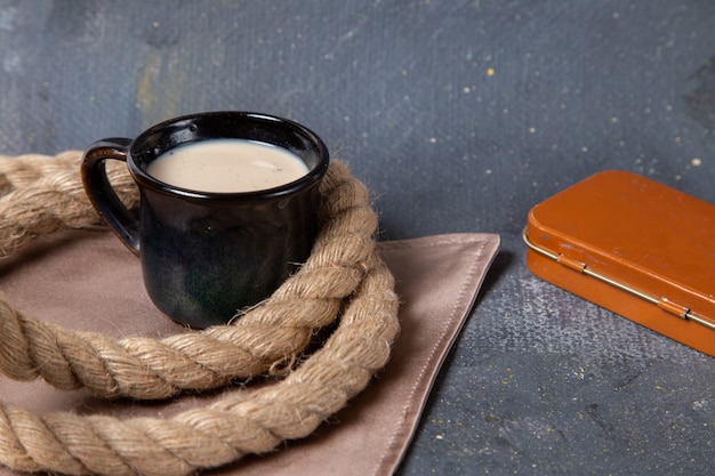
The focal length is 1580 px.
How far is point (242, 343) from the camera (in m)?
0.641
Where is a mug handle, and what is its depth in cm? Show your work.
Pixel: (106, 191)
Endpoints: (96, 142), (136, 255)
Size in pixels = √((136 - 96)² + (255 - 142)²) = 120 px
True size ≈ 5.3 cm
Depth = focal length × true size / size in pixels = 1580 × 5.3 / 120 = 69.8 cm
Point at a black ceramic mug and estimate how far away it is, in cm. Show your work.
Pixel: (210, 224)
Endpoints: (94, 206), (315, 222)
Size in pixels = √((315 - 94)² + (222 - 206)²) = 222 px
True size ≈ 9.3 cm
Depth = focal length × true size / size in pixels = 1580 × 9.3 / 222 = 66.2 cm
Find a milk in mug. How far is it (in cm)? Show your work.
Pixel: (227, 166)
Endpoints: (146, 169), (306, 166)
Size in pixels = √((306 - 146)² + (169 - 166)²) = 160 px
True size ≈ 6.9 cm
Depth = focal length × true size / size in pixels = 1580 × 6.9 / 160 = 68.1 cm
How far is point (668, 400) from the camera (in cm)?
66.8
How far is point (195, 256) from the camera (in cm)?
65.4
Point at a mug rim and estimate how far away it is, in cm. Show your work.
Pixel: (230, 195)
Endpoints: (127, 156), (328, 159)
Size in pixels = √((328 - 127)² + (159 - 156)²) = 201 px
True size ≈ 8.3 cm
Depth = focal length × true size / size in pixels = 1580 × 8.3 / 201 = 65.2 cm
